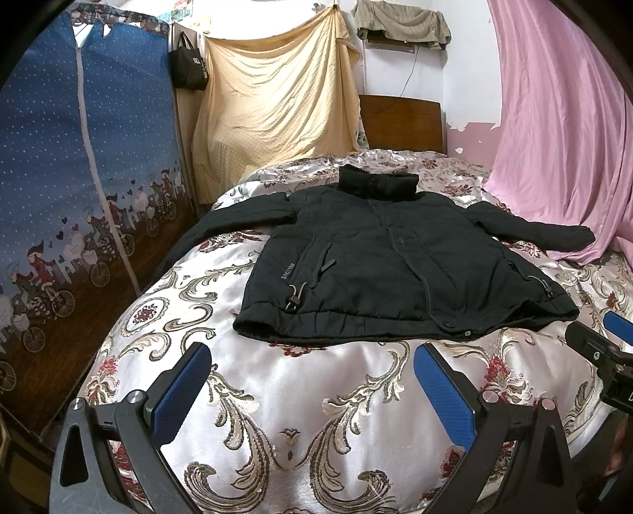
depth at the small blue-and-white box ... Not in frame.
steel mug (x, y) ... Not in view.
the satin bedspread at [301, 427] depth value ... 14.7 cm.
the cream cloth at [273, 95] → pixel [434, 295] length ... 167.8 cm.
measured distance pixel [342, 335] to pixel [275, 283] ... 11.4 cm.
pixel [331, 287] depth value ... 29.2 cm.
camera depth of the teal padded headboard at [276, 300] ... Can't see any teal padded headboard.
